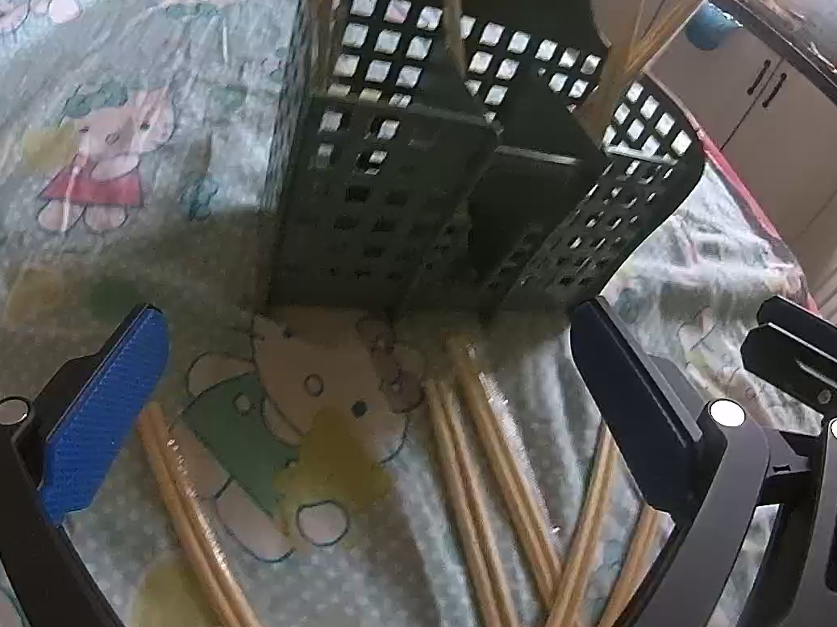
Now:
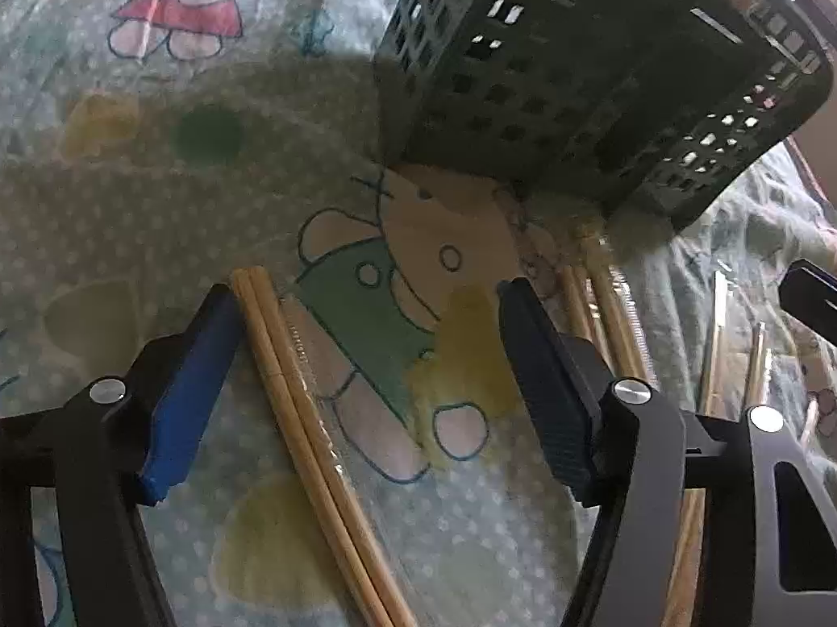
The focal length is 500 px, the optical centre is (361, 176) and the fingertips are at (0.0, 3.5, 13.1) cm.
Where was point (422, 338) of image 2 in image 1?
[288, 451]
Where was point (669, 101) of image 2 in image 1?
[514, 221]
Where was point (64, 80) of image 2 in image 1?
[7, 255]
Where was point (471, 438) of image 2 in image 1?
[332, 529]
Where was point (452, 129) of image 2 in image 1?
[307, 277]
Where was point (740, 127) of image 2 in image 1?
[607, 225]
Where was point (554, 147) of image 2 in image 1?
[405, 279]
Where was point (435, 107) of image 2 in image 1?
[286, 262]
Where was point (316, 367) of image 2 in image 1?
[198, 478]
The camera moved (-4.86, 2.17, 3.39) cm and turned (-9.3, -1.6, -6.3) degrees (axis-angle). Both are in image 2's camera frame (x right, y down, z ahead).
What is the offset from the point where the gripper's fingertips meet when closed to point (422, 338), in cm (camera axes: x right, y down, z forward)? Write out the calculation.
In image 1: (288, 451)
Lens distortion: too large to triangulate
Depth by eye ≈ 13.7 cm
Right of the camera ≈ 1.8 cm
Down from the camera ≈ 4.7 cm
From the fingertips = (right, down, depth) - fingertips = (1.8, 4.7, 13.7) - (0.0, 3.5, 13.1) = (1.8, 1.2, 0.6) cm
Between the fingers? maybe
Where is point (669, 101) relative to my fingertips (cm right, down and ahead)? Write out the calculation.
In image 1: (514, 221)
Lens distortion: too large to triangulate
Depth by eye ≈ 15.5 cm
Right of the camera ≈ 11.2 cm
Down from the camera ≈ -2.7 cm
From the fingertips = (right, down, depth) - fingertips = (11.2, -2.7, 15.5) - (0.0, 3.5, 13.1) = (11.2, -6.2, 2.4) cm
Between the fingers? no
